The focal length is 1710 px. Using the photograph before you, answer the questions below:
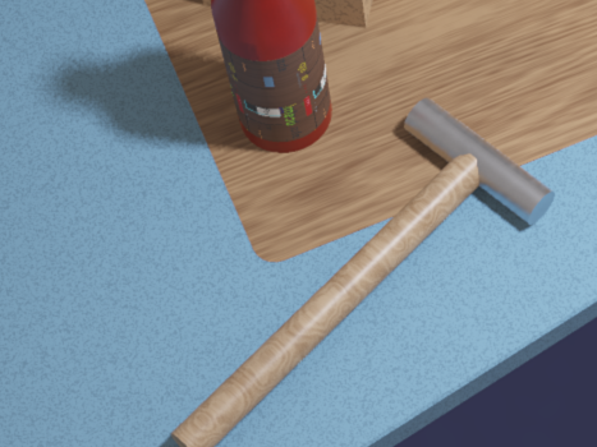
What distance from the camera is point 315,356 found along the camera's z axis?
1.09 meters

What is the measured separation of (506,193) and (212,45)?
247mm

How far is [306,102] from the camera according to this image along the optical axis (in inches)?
44.16

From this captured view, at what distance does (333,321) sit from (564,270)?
0.15 m

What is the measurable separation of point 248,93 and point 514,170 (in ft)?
0.59

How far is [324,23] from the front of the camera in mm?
1213

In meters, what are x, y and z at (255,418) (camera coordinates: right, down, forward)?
(-0.027, 0.123, 1.078)

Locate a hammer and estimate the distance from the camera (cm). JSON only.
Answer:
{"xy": [370, 266], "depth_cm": 109.1}

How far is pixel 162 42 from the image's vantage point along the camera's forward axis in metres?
1.22

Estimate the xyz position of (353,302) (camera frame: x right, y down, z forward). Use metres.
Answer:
(0.035, 0.050, 1.088)

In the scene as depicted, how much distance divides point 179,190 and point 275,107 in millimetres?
96

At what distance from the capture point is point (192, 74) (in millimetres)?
1204

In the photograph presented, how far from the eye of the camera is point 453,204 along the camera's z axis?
3.656 ft

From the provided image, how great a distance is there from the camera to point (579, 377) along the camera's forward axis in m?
2.02

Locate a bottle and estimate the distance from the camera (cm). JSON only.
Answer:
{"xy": [271, 45], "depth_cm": 105.2}

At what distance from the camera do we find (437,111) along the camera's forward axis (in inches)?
44.87
